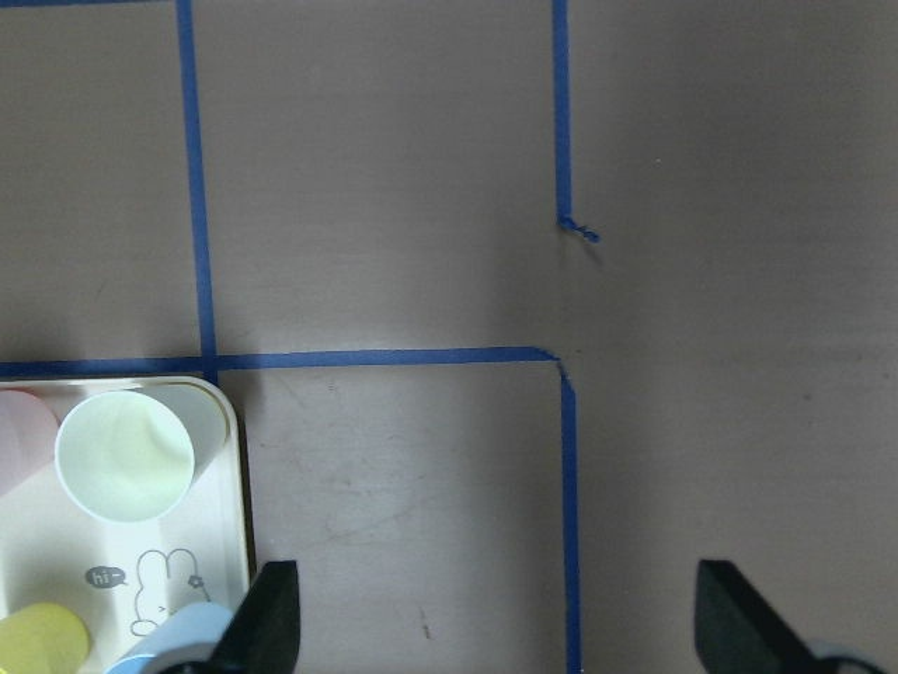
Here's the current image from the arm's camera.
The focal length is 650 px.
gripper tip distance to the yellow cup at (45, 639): 15.7 in
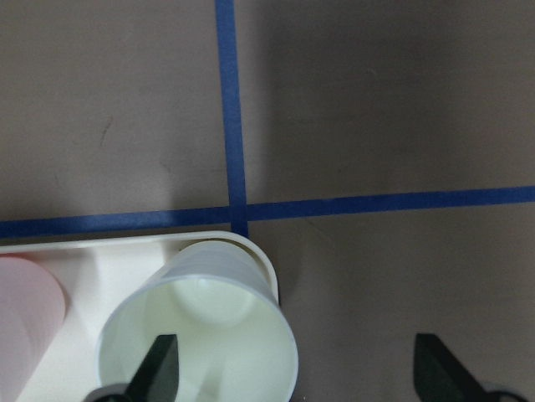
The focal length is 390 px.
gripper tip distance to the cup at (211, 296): 3.4 in
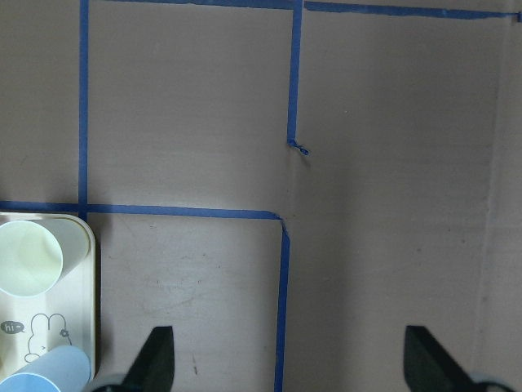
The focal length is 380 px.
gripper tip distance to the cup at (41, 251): 15.7 in
